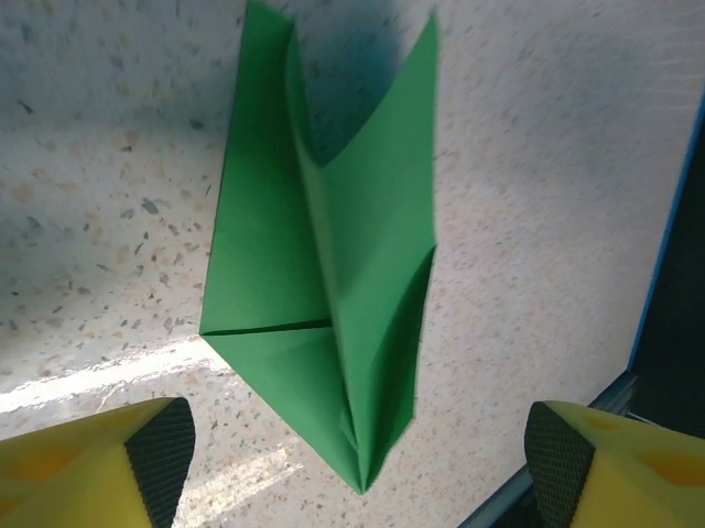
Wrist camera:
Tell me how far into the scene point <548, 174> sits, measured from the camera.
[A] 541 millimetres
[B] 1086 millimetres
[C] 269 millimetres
[C] 269 millimetres

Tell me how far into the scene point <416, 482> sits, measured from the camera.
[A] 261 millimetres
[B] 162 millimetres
[A] 261 millimetres

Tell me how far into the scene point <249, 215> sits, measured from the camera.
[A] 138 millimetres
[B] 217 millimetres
[A] 138 millimetres

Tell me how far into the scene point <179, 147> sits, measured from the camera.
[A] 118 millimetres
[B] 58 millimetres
[A] 118 millimetres

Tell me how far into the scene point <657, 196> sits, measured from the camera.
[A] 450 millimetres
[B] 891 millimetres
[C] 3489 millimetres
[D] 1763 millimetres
[A] 450 millimetres

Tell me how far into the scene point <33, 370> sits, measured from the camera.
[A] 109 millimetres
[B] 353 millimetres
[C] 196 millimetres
[A] 109 millimetres

